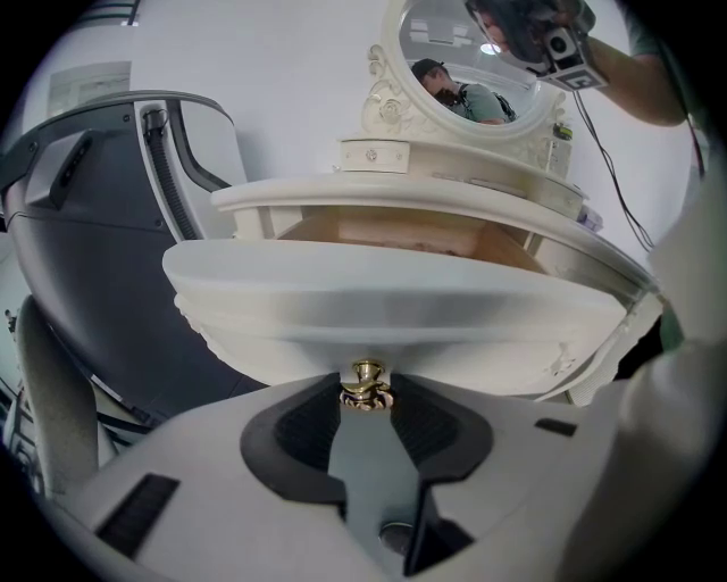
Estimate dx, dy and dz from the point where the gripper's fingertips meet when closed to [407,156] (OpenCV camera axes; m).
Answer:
(0.102, -0.387, 0.244)

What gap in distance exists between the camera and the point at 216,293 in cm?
7.7

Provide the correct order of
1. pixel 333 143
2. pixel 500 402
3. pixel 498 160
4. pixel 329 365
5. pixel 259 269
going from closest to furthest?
1. pixel 500 402
2. pixel 259 269
3. pixel 329 365
4. pixel 498 160
5. pixel 333 143

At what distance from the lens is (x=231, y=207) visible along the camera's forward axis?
208 mm

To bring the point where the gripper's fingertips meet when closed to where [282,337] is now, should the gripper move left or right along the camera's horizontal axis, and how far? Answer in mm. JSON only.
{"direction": "left", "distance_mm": 53}

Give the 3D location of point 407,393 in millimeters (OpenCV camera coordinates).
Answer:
(23, 53, 78)

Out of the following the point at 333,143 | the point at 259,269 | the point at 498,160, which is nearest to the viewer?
the point at 259,269

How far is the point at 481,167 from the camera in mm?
361

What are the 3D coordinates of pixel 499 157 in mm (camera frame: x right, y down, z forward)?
(340, -333, 293)

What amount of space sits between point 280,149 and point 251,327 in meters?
0.708

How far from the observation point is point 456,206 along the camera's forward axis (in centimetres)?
15.7

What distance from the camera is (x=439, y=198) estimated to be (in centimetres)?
15.4

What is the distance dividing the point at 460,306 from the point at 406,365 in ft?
0.157

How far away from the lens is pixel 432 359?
0.306 feet

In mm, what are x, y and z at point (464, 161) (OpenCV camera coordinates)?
(275, -350, 360)

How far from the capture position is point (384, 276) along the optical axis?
7.2 centimetres

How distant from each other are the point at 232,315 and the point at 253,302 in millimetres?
23

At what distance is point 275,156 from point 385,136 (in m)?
0.439

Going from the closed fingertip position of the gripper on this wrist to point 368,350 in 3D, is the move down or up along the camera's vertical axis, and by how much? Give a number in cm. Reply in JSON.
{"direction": "up", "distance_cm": 2.1}

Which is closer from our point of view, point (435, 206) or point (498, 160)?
point (435, 206)

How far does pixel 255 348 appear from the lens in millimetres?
100

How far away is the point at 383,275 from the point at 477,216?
0.166 metres

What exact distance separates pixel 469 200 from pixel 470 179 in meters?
0.395

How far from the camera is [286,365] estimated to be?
0.104 meters

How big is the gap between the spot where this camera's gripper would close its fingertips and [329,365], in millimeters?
31

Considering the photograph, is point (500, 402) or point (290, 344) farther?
point (290, 344)

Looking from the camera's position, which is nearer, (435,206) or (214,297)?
(214,297)
